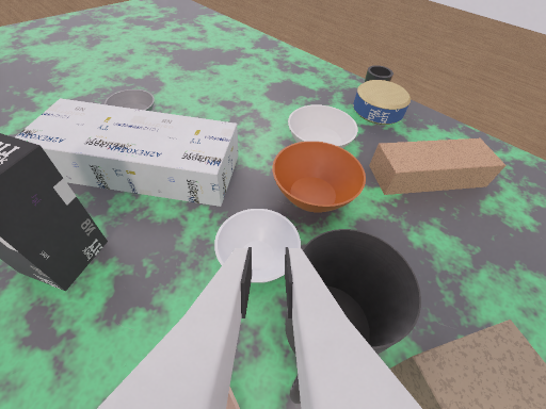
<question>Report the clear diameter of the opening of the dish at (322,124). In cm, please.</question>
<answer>9</answer>
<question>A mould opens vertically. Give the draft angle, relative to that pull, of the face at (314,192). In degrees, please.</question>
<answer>90</answer>
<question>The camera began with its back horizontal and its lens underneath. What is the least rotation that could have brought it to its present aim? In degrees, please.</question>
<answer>40</answer>
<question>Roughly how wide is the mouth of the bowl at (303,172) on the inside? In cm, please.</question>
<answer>10</answer>
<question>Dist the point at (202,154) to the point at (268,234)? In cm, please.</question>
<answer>11</answer>
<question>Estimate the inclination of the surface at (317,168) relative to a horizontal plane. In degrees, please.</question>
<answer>54</answer>
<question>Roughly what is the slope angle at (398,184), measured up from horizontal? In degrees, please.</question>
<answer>90</answer>
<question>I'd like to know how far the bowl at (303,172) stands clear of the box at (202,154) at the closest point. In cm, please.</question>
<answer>5</answer>
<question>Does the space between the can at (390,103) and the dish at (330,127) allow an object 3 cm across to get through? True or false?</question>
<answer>True.</answer>
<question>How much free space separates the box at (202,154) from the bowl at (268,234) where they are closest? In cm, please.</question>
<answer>4</answer>
